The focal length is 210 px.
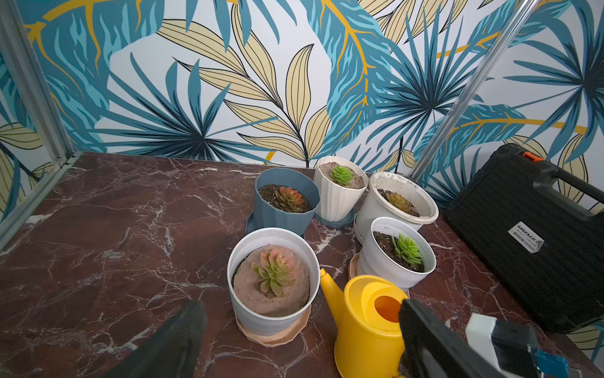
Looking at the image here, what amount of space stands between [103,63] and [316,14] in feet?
1.610

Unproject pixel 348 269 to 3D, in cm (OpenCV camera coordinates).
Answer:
(10.5, 17.1, 47.7)

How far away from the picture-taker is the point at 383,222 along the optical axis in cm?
46.4

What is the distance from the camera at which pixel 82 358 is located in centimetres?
26.5

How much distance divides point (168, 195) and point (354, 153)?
627mm

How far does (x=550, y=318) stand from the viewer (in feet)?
1.608

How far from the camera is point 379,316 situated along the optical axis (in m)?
0.258

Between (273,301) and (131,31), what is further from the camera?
(131,31)

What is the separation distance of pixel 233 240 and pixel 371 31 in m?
0.620

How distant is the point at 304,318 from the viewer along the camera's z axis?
36.2 cm

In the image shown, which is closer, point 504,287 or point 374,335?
point 374,335

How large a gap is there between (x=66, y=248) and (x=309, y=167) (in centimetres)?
63.2

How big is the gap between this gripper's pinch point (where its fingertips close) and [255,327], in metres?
0.221

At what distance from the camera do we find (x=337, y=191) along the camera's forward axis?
0.489 meters

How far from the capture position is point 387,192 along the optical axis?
1.888 ft

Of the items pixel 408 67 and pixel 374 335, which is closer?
pixel 374 335

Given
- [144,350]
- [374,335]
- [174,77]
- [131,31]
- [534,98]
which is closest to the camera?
[144,350]

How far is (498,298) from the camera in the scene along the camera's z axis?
54.2 centimetres

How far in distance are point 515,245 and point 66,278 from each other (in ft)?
3.122

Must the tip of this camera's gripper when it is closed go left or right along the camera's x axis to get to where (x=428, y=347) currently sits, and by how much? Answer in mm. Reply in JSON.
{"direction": "right", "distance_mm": 45}

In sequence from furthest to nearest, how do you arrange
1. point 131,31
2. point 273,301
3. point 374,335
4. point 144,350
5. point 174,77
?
point 174,77, point 131,31, point 273,301, point 374,335, point 144,350

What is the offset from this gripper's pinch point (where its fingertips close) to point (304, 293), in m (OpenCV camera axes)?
(0.003, 0.088, 0.203)

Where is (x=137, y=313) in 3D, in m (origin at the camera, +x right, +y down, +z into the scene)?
(-0.245, 0.174, 0.313)

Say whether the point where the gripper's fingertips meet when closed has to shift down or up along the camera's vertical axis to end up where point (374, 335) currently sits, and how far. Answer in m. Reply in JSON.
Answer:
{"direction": "down", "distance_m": 0.110}

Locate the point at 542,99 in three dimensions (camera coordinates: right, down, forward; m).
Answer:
(0.698, -0.240, 0.611)

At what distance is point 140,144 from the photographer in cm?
57.2

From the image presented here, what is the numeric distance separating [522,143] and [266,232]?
0.819 m
